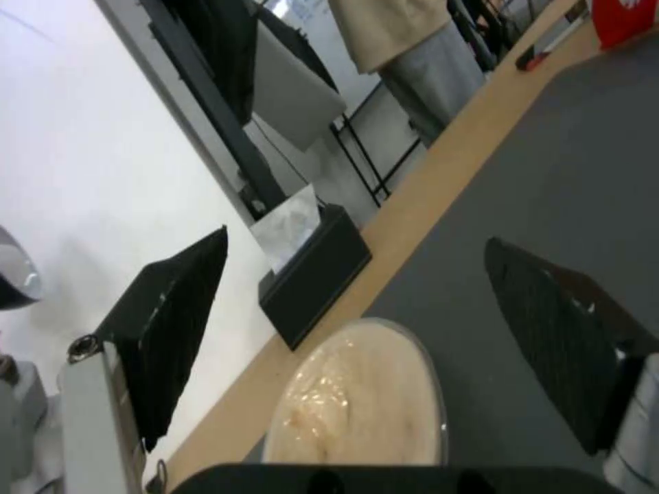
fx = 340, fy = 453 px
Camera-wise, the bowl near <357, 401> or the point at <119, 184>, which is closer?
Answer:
The bowl near <357, 401> is in front.
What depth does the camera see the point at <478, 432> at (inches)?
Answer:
Estimated at 9.8 inches.
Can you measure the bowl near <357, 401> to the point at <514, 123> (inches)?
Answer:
My estimate is 17.4 inches.
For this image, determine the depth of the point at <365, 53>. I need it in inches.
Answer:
The point at <365, 53> sits about 48.6 inches away.
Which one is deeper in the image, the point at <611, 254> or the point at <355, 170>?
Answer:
the point at <355, 170>
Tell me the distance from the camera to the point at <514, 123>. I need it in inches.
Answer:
About 21.4 inches from the camera.
